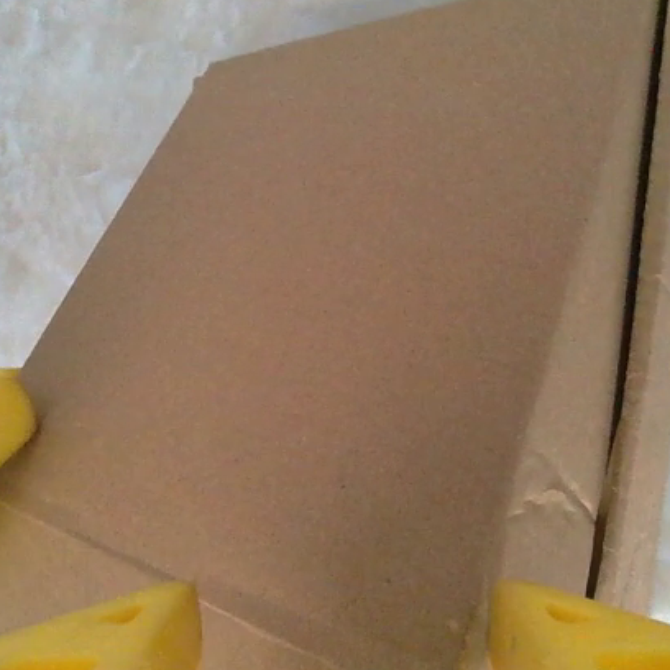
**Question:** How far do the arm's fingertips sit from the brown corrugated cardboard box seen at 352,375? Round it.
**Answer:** 5 centimetres

